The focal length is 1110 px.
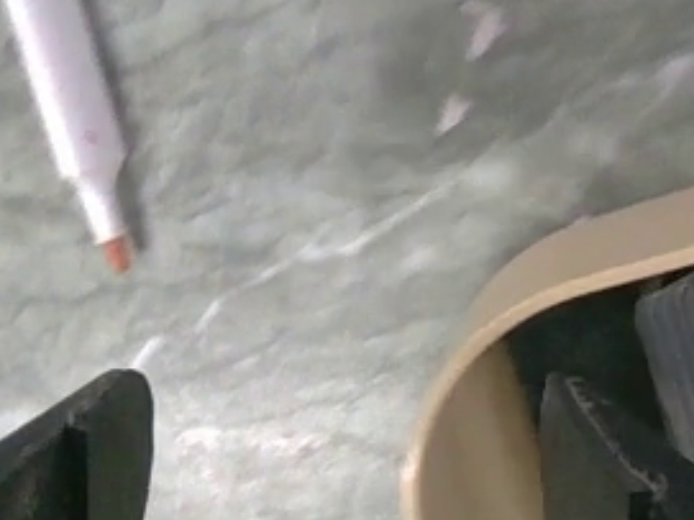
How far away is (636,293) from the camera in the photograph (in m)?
0.188

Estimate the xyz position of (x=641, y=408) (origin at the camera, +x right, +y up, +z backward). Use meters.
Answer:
(0.052, -0.026, -0.195)

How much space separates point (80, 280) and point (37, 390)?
0.087 feet

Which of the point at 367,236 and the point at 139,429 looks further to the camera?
the point at 367,236

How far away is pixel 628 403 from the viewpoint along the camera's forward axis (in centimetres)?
19.6

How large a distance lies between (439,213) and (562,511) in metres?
0.081

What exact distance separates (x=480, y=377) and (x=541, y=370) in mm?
13

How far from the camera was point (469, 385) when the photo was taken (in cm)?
19.3

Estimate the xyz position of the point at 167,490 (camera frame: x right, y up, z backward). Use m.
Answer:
(-0.036, -0.047, -0.227)

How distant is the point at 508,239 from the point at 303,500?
6.8 cm

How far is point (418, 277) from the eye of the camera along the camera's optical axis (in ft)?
0.667

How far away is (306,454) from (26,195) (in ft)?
0.241

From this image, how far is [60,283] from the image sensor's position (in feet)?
0.718

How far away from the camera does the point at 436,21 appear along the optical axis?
0.190 meters

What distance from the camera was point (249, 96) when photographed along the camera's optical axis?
7.87 inches

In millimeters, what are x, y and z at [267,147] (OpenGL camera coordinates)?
(-14, 20, -202)

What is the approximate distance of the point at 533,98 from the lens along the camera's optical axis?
0.190 meters

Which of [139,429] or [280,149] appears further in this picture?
[280,149]

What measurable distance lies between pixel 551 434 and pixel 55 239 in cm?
11.7

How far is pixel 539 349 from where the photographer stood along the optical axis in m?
0.198
